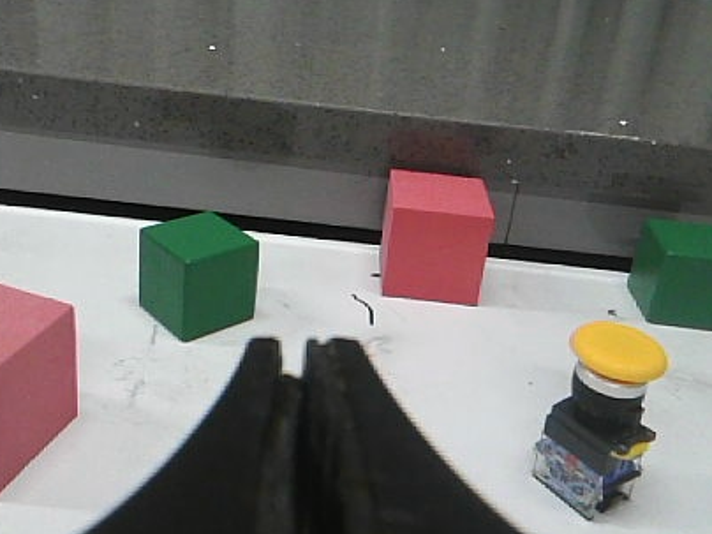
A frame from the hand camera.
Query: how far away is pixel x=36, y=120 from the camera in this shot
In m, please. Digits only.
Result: 0.559
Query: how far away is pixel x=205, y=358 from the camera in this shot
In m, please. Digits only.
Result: 0.451
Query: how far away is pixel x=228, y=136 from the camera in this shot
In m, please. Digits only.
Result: 0.561
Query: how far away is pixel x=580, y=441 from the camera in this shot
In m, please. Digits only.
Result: 0.375
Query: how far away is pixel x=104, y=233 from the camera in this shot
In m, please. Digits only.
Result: 0.560
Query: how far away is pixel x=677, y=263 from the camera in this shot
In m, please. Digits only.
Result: 0.521
